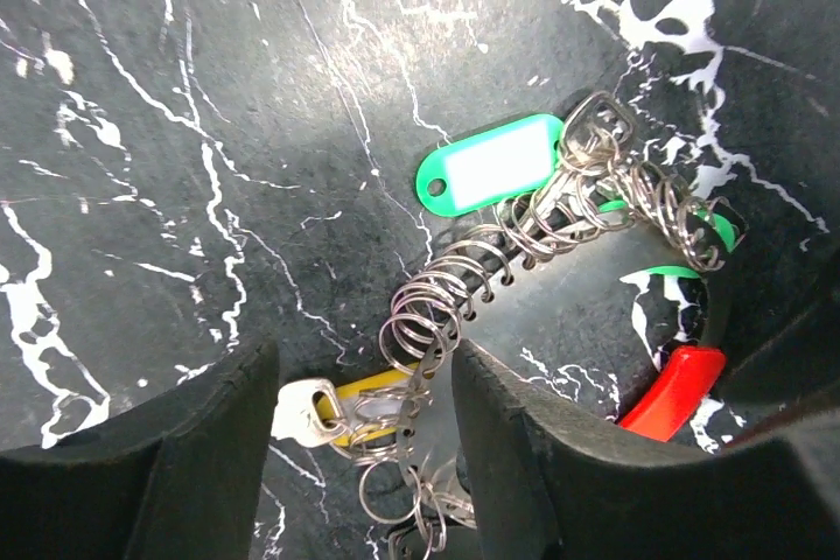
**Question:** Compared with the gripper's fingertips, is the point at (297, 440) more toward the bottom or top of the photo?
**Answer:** bottom

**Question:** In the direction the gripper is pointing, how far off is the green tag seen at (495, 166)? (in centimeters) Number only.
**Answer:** 4.2

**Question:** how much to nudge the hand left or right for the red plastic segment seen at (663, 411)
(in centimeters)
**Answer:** 10.4 to the right

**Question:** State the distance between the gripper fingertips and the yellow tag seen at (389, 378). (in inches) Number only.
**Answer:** 1.2

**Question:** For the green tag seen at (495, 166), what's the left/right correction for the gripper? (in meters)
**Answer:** 0.040 to the right

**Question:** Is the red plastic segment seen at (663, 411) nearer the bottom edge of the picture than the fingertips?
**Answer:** yes

